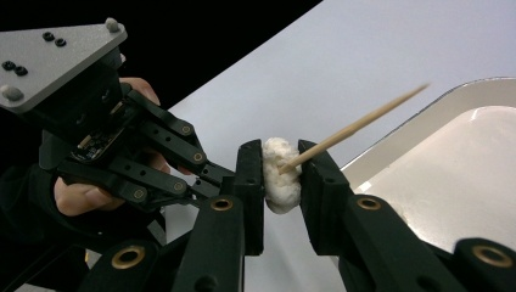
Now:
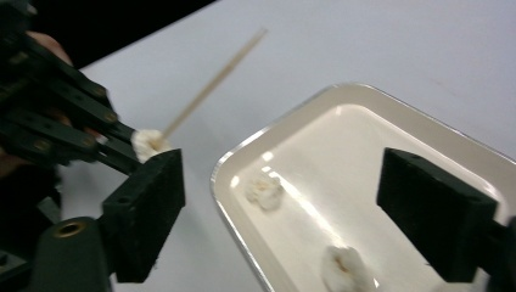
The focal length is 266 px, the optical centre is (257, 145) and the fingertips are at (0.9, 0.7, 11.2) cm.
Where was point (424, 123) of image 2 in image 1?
out of view
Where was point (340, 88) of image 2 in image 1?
[472, 86]
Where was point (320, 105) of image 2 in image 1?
[445, 110]
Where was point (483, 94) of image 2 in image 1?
out of view
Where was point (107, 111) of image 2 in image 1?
[195, 150]
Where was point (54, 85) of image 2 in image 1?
[145, 129]
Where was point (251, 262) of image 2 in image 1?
out of view
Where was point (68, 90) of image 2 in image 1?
[158, 132]
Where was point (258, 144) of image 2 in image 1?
[366, 166]
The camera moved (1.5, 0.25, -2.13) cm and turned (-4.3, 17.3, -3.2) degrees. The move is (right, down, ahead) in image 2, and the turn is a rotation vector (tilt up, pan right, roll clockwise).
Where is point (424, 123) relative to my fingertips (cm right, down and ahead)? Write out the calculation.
Match in image 1: out of view, so can't triangulate
Depth by eye ≈ 18.0 cm
Right of the camera = (x - centre x) × depth / focal length = (424 - 257) × 18.0 / 266 = 11.3 cm
Down from the camera = (y - centre y) × depth / focal length = (123 - 145) × 18.0 / 266 = -1.5 cm
Offset = (right, down, depth) - fingertips = (11.3, -1.5, 18.0) - (0.9, 0.7, 11.2) = (10.4, -2.2, 6.8) cm
Is that point where the fingertips would close? no
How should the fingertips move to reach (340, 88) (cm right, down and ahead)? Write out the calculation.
Match in image 1: (472, 86)
Lens distortion: small
With the camera's turn undone = (472, 86) rotated by (4.3, -17.3, 3.2) degrees = (368, 85)
Disparity in x = 368 - 340 = 28 px
Pixels from centre = 368 - 257 = 111 px
Depth = (focal length × move right - pixels from centre × move ahead) / disparity = (266 × 1.5 - 111 × (-2.13)) / 28 = (399 - (-236.43)) / 28 = 635.43 / 28 = 22.7 cm
Right of the camera = (x - centre x) × depth / focal length = (340 - 257) × 22.7 / 266 = 7.1 cm
Down from the camera = (y - centre y) × depth / focal length = (88 - 145) × 22.7 / 266 = -4.9 cm
Offset = (right, down, depth) - fingertips = (7.1, -4.9, 22.7) - (0.9, 0.7, 11.2) = (6.2, -5.6, 11.5) cm
Is that point where the fingertips would close? no
